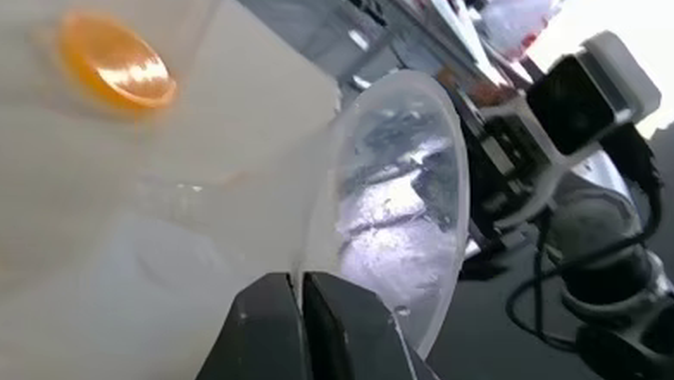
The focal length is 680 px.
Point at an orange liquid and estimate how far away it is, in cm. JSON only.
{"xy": [116, 66], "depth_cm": 47.4}
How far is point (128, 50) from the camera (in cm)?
49.1
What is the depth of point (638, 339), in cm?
46.5
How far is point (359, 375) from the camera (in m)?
0.07
